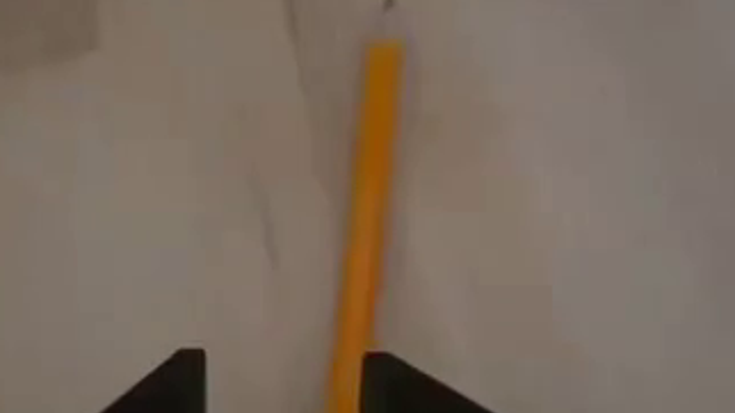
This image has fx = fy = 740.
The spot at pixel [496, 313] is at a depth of 153 mm.
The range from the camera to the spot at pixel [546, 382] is 150 mm.
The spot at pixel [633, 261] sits 159 mm from the camera.
